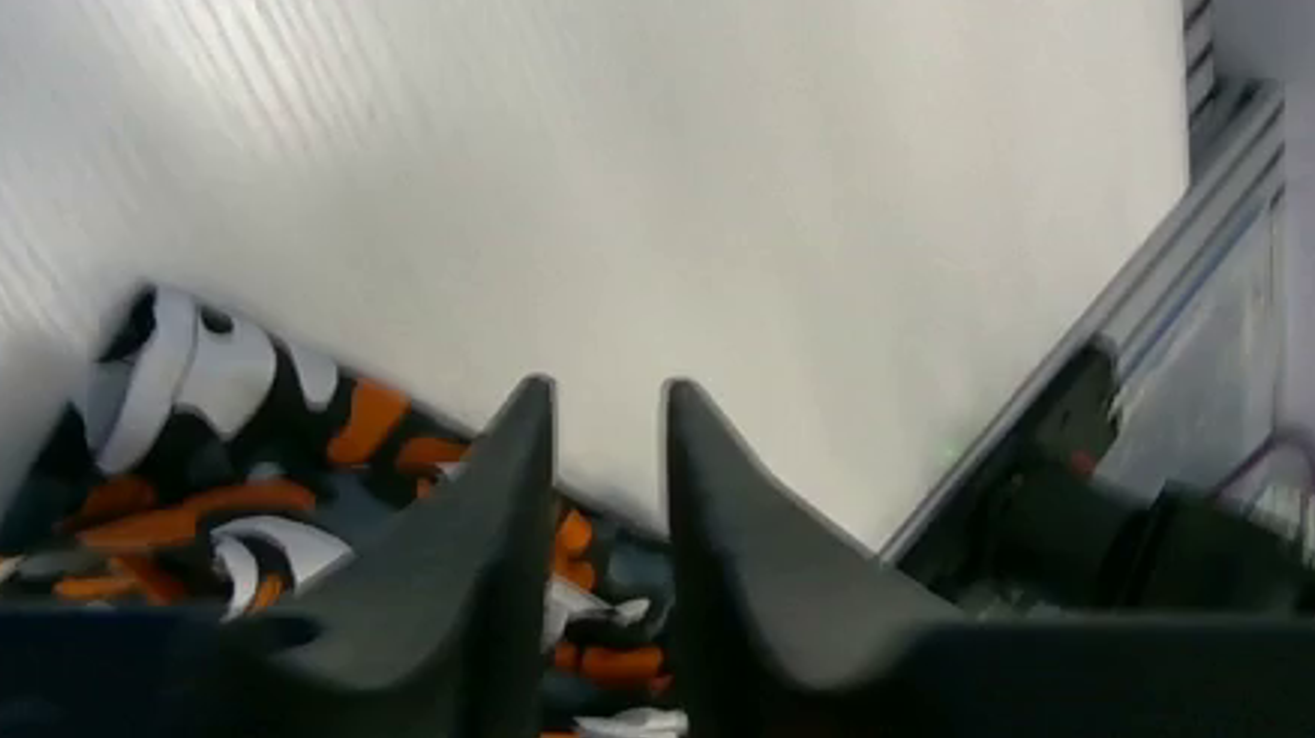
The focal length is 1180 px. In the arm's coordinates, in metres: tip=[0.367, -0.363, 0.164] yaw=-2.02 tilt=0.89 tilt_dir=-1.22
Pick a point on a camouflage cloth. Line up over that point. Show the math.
Camouflage cloth: pixel (223, 463)
Going straight down, the gripper lands at: (159, 190)
Gap right in the picture ≈ 0.004 m
Gap up in the picture ≈ -0.060 m
Picture right, in the arm's axes = (cos(yaw), sin(yaw)) = (cos(-2.02), sin(-2.02)) = (-0.434, -0.901)
Picture up, in the arm's axes = (-sin(yaw), cos(yaw)) = (0.901, -0.434)
Move = gap right · picture right + gap up · picture up = 0.004 · (-0.434, -0.901) + (-0.060) · (0.901, -0.434) = (-0.056, 0.022) m
Target = tip + move = (0.367, -0.363) + (-0.056, 0.022) = (0.311, -0.341) m
Length of the move = √((-0.056)² + 0.022²) = 0.060 m
Already lined up (within 0.02 m)? 0.060 ≥ 0.02, so no
